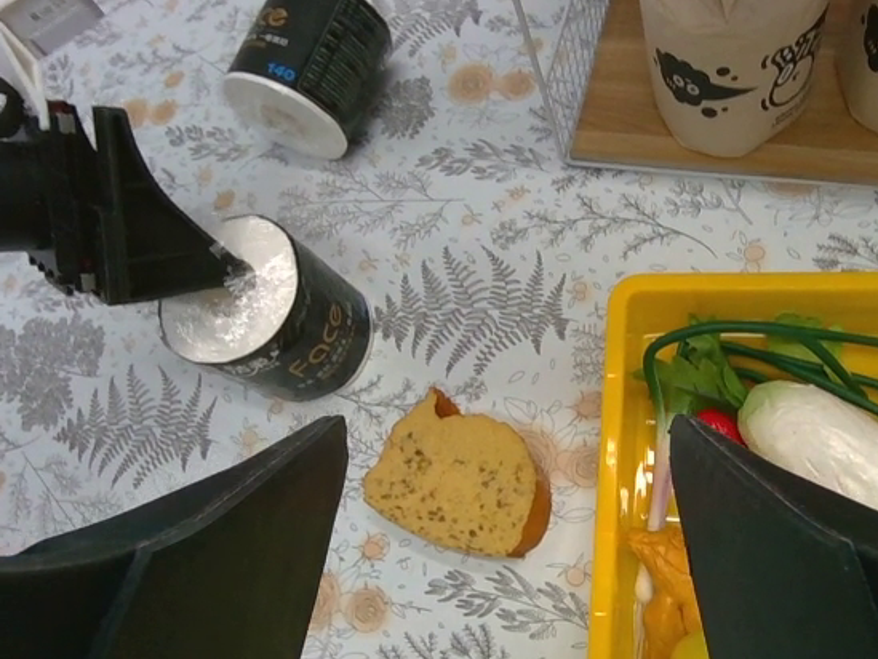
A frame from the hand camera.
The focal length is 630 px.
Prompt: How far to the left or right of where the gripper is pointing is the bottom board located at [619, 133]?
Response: right by 7.7 cm

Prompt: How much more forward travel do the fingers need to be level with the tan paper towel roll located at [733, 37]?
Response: roughly 25.7 cm

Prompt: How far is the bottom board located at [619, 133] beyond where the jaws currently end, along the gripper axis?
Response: roughly 32.8 cm

